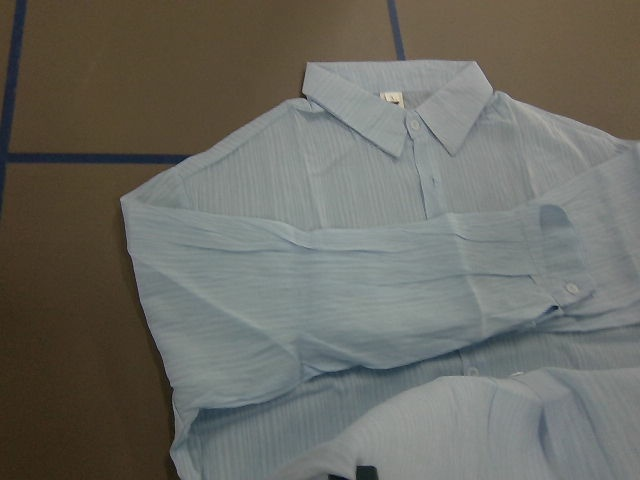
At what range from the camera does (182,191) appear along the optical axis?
0.419 meters

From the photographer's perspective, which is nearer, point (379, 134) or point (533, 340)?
point (533, 340)

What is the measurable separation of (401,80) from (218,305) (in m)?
0.312

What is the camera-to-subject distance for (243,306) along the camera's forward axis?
38.1cm

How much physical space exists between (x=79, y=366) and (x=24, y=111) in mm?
251

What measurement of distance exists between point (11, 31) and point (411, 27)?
0.428 meters

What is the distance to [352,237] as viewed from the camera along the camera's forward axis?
0.424 metres

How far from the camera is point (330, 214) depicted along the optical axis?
43.7cm

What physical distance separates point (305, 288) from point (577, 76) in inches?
17.42

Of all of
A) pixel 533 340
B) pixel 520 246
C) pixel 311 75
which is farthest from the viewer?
pixel 311 75

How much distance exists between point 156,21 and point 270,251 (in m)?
0.296

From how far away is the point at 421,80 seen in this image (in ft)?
1.674

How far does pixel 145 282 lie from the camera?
380 millimetres

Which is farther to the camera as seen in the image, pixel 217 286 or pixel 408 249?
pixel 408 249

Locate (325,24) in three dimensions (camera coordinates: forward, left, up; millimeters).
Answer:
(533, -6, 250)

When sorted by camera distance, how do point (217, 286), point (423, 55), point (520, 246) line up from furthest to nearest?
1. point (423, 55)
2. point (520, 246)
3. point (217, 286)

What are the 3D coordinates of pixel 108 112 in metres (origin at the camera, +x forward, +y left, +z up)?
(0.454, 0.207, 0.127)

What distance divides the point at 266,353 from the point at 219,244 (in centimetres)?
10.1

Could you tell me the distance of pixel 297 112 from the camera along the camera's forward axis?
482 millimetres

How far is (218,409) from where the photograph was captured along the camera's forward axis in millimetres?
358

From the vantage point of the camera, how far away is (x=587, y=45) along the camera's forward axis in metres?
0.589

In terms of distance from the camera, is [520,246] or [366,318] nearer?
[366,318]

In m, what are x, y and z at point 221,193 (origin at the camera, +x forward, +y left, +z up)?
(0.427, 0.091, 0.045)
